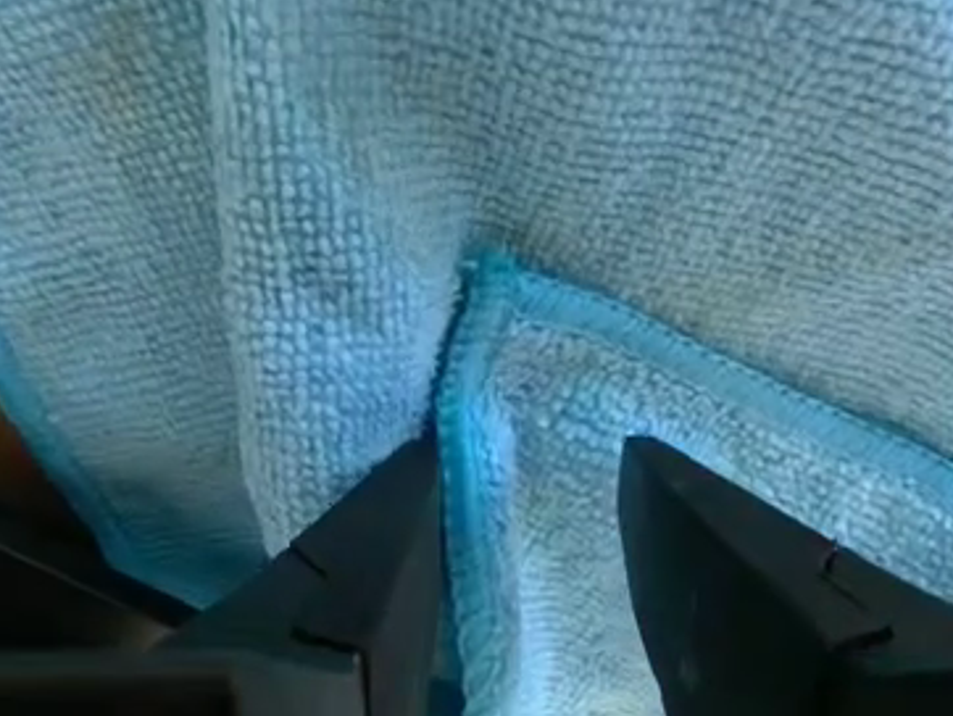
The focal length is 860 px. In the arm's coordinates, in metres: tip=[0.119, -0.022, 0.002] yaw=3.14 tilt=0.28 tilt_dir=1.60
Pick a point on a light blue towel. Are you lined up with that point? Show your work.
Light blue towel: at (522, 354)
Spot straight below the gripper: (521, 469)
Offset right in the picture ~ 0.000 m
Offset up in the picture ~ 0.015 m
Picture right, in the arm's axes = (cos(yaw), sin(yaw)) = (cos(3.14), sin(3.14)) = (-1.000, 0.002)
Picture up, in the arm's axes = (-sin(yaw), cos(yaw)) = (-0.002, -1.000)
Move = offset right * picture right + offset up * picture up = 0.000 * (-1.000, 0.002) + 0.015 * (-0.002, -1.000) = (0.000, -0.015) m
Target = tip + move = (0.119, -0.022) + (0.000, -0.015) = (0.119, -0.037) m
Length of the move = sqrt(0.000**2 + (-0.015)**2) = 0.015 m
Lined up (within 0.02 m)? 0.015 < 0.02, so yes
